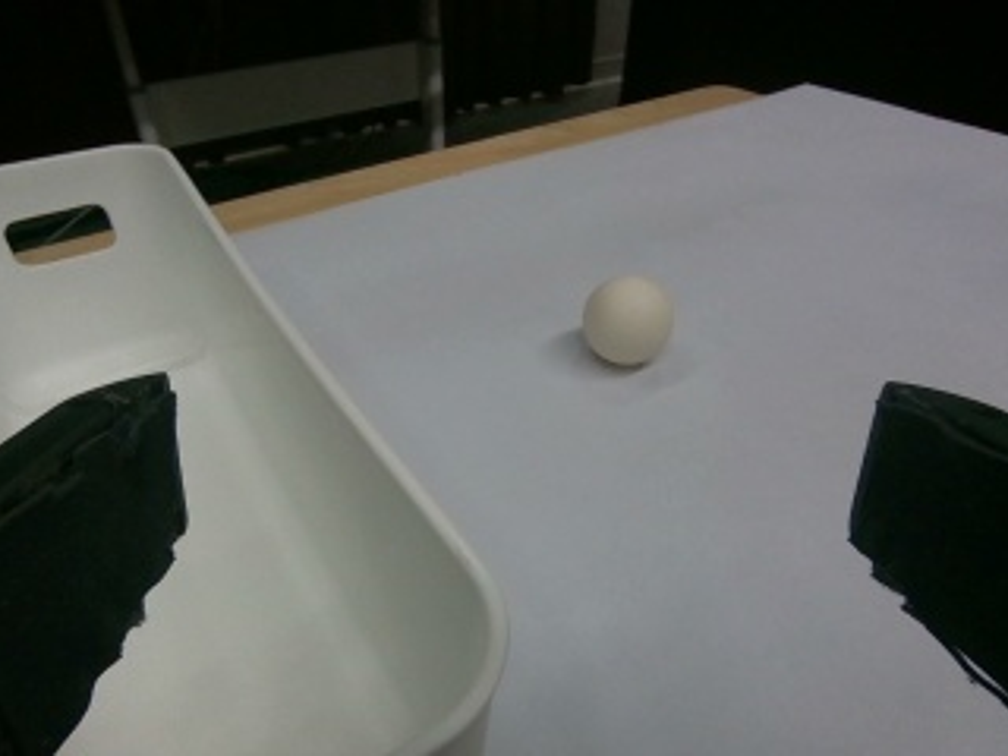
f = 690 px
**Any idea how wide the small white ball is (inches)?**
1.5

